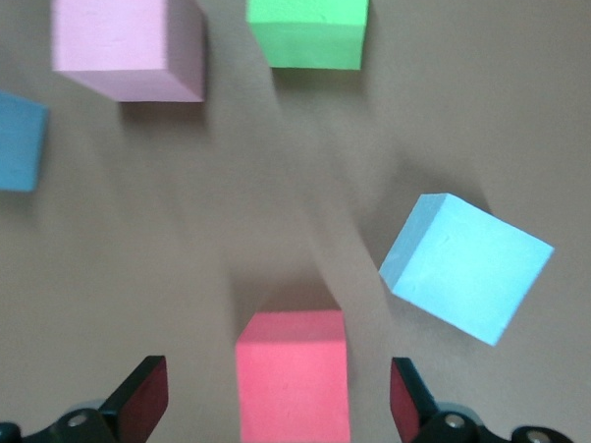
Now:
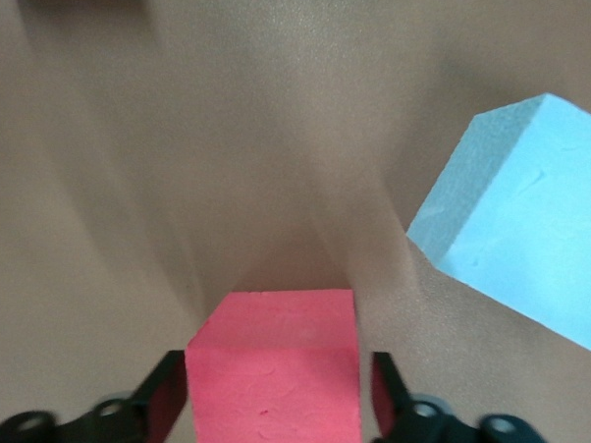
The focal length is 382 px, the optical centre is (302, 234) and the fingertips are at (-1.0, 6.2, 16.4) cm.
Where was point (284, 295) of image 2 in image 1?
[294, 314]
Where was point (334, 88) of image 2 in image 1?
[329, 175]
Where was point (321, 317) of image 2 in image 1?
[321, 325]
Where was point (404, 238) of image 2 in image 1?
[377, 274]
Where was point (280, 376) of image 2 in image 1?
[296, 362]
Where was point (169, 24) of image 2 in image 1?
[220, 132]
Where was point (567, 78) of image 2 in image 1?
[477, 173]
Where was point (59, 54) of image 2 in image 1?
[144, 150]
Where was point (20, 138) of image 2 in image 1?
[111, 205]
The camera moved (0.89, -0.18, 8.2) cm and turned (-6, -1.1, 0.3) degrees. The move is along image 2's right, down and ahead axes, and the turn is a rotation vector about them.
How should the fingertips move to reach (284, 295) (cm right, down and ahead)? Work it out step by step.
Same point in image 1: (294, 314)
Lens distortion: small
Without the rotation = (294, 314) rotated by (6, 1.1, -0.3) degrees = (302, 273)
Parallax in y = 273 - 295 = -22 px
Pixels from centre = 273 - 234 = 39 px
Depth = (focal length * move down - pixels from centre * move ahead) / parallax = (382 * (-0.18) - 39 * 8.2) / (-22) = (-68.76 - 319.8) / (-22) = -388.56 / (-22) = 17.7 cm
Right of the camera = (x - centre x) * depth / focal length = (284 - 302) * 17.7 / 382 = -0.8 cm
Down from the camera = (y - centre y) * depth / focal length = (295 - 234) * 17.7 / 382 = 2.8 cm
From the fingertips = (right, down, depth) - fingertips = (-0.8, 2.8, 17.7) - (-1.0, 6.2, 16.4) = (0.2, -3.4, 1.3) cm
Would closing now pinch that exact spot? no
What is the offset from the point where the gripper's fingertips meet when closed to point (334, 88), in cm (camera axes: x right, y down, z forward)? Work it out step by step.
Same point in image 1: (329, 175)
Lens distortion: small
Without the rotation = (329, 175) rotated by (6, 1.1, -0.3) degrees = (337, 133)
Parallax in y = 133 - 88 = 45 px
Pixels from centre = 133 - 234 = -101 px
Depth = (focal length * move down - pixels from centre * move ahead) / parallax = (382 * (-0.18) - (-101) * 8.2) / 45 = (-68.76 - (-828.2)) / 45 = 759.44 / 45 = 16.9 cm
Right of the camera = (x - centre x) * depth / focal length = (334 - 302) * 16.9 / 382 = 1.4 cm
Down from the camera = (y - centre y) * depth / focal length = (88 - 234) * 16.9 / 382 = -6.5 cm
From the fingertips = (right, down, depth) - fingertips = (1.4, -6.5, 16.9) - (-1.0, 6.2, 16.4) = (2.4, -12.7, 0.5) cm
Would closing now pinch that exact spot? no
